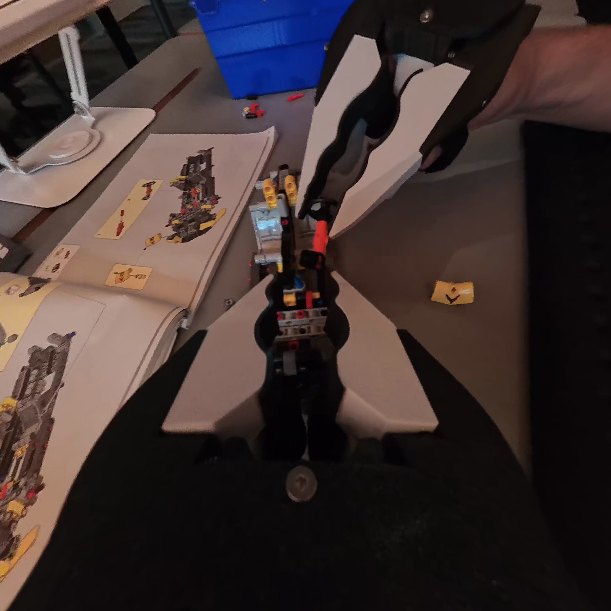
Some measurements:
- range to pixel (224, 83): 16.8 inches
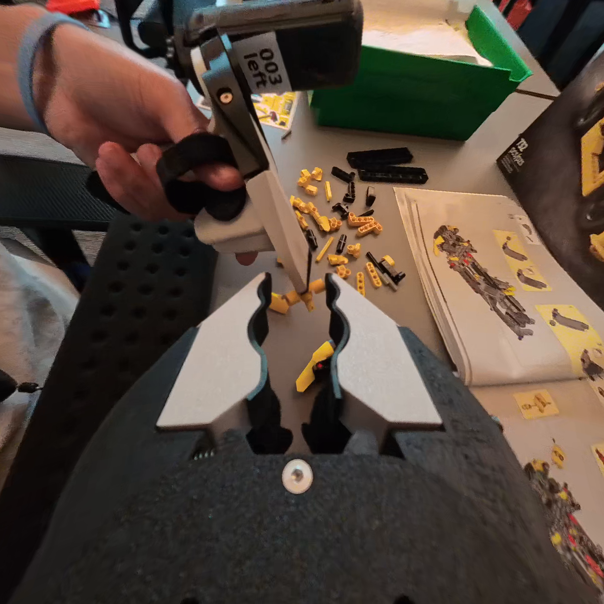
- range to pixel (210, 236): 5.9 inches
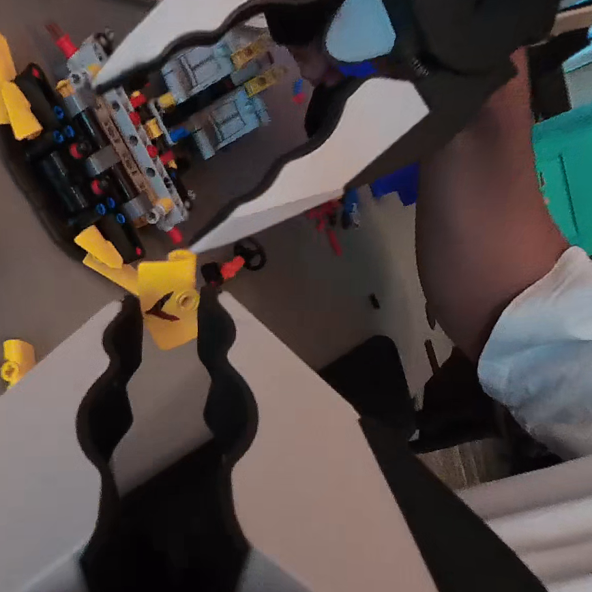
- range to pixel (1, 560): 2.4 inches
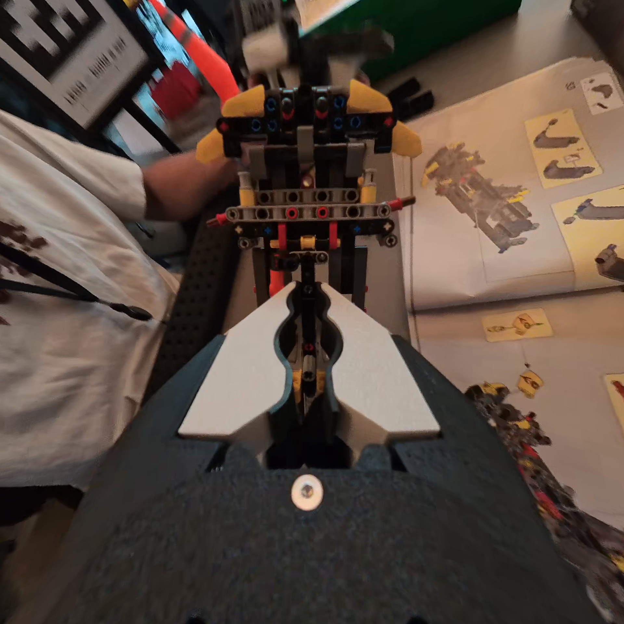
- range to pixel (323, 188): 5.2 inches
